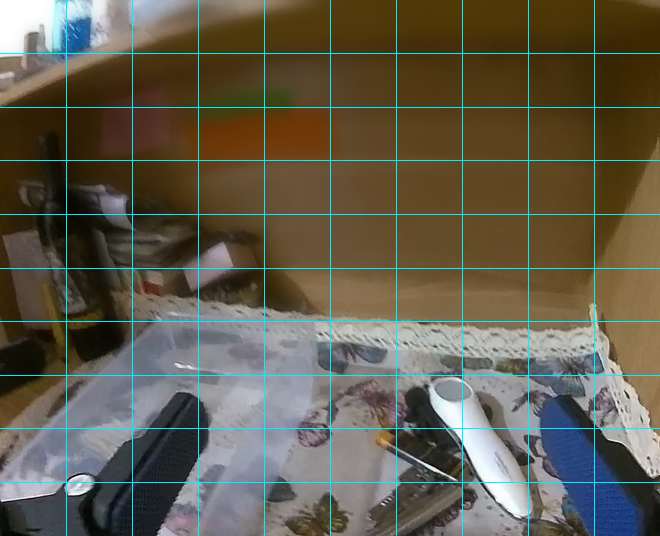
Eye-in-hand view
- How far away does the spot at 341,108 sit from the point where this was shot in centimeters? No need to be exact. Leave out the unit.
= 45
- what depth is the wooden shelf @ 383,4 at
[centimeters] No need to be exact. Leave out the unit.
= 24
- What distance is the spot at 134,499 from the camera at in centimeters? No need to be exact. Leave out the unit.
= 7
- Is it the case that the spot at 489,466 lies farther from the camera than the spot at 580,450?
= Yes
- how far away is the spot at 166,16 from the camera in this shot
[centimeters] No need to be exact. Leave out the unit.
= 25
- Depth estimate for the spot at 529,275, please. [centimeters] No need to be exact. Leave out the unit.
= 45
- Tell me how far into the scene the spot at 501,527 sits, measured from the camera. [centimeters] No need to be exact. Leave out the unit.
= 21
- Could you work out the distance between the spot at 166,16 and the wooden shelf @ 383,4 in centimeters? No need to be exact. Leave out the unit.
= 16
